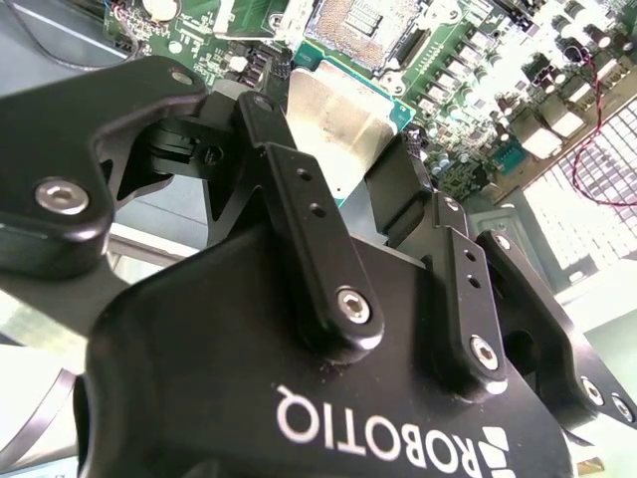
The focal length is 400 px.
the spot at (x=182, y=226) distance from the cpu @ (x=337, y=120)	9.4 cm
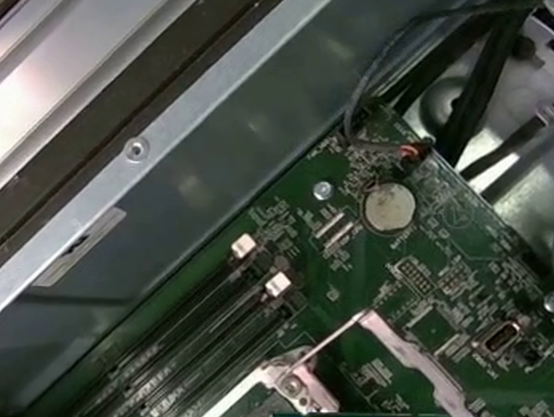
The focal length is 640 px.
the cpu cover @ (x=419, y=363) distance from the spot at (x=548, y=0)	14.4 cm
